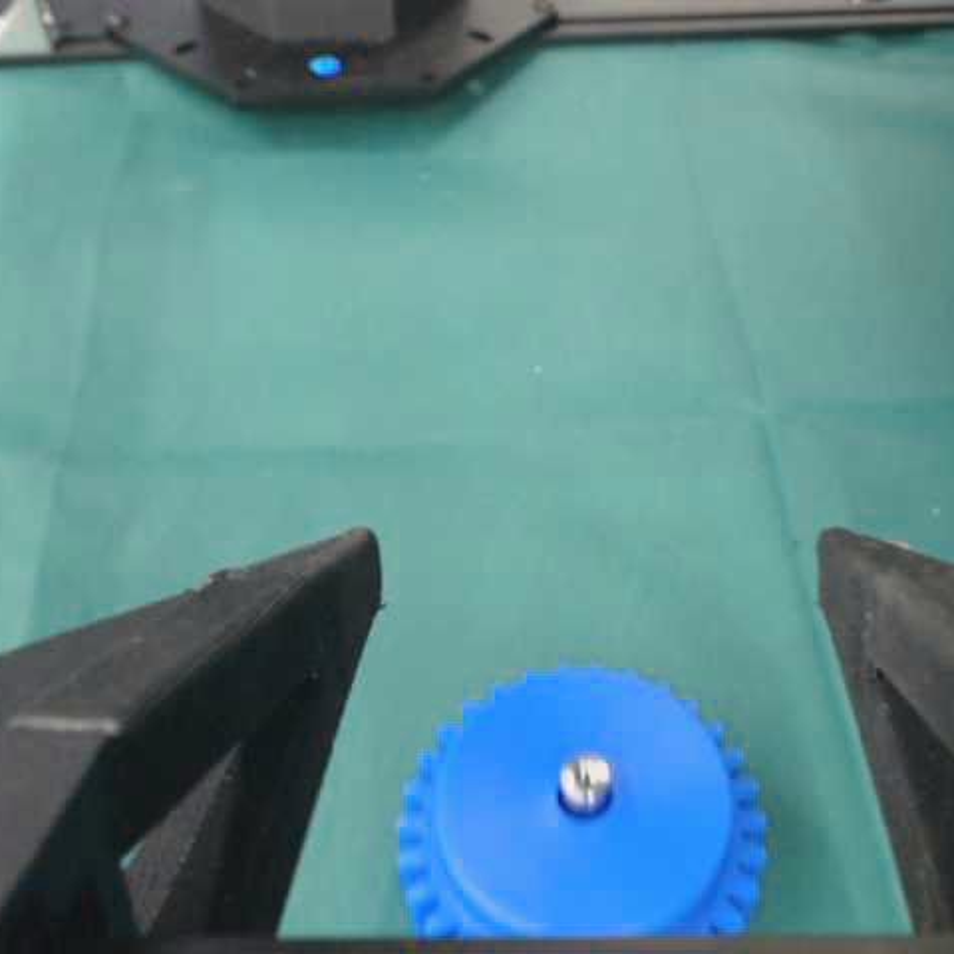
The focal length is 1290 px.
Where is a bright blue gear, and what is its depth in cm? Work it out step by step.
Pixel: (495, 863)
Edge pixels: (403, 804), (757, 800)
Span in the image = √((757 − 403)² + (804 − 800)²) = 354 px
Physical span ≈ 8.2 cm
Distance = focal length × physical span / span in the image = 1290 × 8.2 / 354 = 29.9 cm
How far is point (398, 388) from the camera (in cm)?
41.7
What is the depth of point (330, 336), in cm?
42.8
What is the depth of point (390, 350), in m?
0.426
